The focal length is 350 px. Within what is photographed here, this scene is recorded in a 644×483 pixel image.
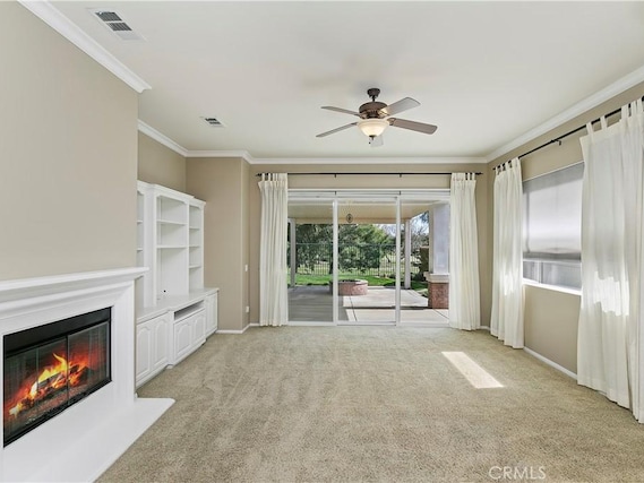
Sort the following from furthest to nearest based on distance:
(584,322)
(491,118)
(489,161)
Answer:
(489,161)
(491,118)
(584,322)

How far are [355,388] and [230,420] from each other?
121 cm

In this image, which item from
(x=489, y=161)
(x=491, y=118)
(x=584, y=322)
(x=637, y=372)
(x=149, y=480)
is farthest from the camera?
(x=489, y=161)

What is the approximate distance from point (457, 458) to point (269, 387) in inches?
69.5

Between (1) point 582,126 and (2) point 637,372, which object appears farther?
(1) point 582,126

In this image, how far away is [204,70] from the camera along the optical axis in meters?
2.86

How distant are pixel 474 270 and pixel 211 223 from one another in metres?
4.26

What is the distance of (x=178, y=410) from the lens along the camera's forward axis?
2914mm

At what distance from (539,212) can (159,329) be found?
15.3ft

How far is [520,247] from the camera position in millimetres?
4538

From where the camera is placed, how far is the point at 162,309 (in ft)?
12.5

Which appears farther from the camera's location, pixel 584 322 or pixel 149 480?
pixel 584 322

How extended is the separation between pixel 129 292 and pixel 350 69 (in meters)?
2.53

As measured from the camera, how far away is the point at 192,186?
5.50 metres

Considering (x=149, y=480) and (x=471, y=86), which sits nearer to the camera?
(x=149, y=480)

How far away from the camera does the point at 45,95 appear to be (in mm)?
2147

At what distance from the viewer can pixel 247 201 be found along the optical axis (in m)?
5.76

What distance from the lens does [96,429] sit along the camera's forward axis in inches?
100

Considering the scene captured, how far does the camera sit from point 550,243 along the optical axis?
4170 mm

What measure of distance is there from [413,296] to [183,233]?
3.95 meters

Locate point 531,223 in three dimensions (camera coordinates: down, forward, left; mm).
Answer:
(-234, 4541, -2706)

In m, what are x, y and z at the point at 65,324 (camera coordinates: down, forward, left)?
(0.54, 2.30, 1.67)

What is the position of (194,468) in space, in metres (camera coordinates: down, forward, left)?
(1.39, 2.16, 0.78)
